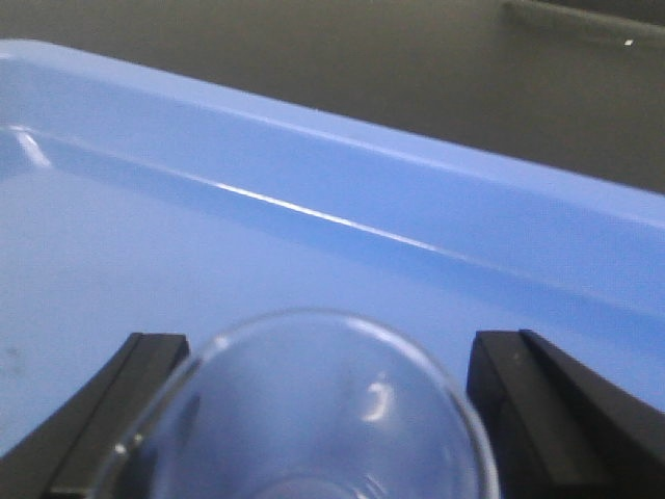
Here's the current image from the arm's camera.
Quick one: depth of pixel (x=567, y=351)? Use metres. 0.163 metres
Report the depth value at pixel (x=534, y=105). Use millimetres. 273 millimetres
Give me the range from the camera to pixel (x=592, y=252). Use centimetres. 16.3 centimetres
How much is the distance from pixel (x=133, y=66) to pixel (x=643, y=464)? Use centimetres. 20.4 centimetres
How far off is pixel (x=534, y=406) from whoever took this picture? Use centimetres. 8.5 centimetres
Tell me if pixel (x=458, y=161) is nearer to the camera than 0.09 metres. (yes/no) No
